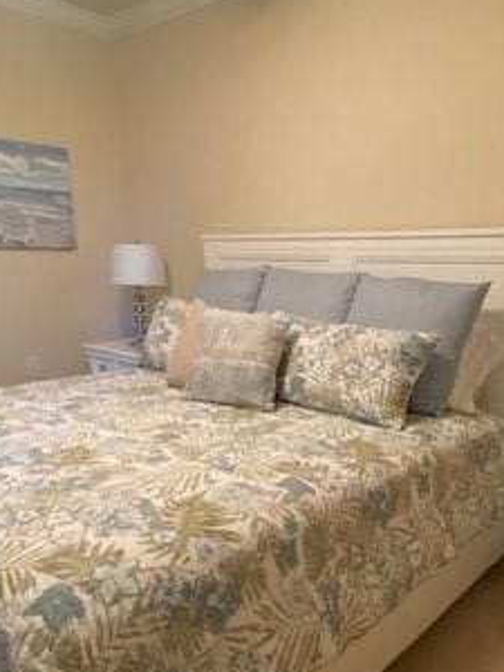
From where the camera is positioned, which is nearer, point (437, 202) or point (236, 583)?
point (236, 583)

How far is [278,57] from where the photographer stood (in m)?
3.03

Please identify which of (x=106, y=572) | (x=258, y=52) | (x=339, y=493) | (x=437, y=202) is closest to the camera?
(x=106, y=572)

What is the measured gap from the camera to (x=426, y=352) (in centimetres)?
192

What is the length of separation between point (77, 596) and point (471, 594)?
1627 millimetres

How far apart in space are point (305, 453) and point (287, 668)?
1.82 feet

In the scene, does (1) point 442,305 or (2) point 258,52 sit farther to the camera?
(2) point 258,52

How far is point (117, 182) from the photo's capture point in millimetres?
4070

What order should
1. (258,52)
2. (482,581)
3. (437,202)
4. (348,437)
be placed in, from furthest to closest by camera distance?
(258,52) > (437,202) > (482,581) > (348,437)

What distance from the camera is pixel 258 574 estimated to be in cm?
111

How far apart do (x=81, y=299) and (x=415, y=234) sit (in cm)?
228

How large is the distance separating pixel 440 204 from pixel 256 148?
112 centimetres

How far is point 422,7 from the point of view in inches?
98.0

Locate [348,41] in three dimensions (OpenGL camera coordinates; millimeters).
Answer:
(447, 1261, -2734)

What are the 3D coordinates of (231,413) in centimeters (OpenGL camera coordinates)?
(-6, -28, -198)

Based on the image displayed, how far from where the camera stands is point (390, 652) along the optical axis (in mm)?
1520

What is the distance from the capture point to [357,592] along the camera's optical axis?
4.36 ft

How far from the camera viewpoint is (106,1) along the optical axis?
3638mm

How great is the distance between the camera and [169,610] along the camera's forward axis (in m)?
0.96

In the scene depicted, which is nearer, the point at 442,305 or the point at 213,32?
the point at 442,305

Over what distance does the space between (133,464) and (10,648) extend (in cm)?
60

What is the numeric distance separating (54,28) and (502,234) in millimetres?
2884

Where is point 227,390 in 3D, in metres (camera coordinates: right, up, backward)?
(-0.08, -0.22, -2.09)
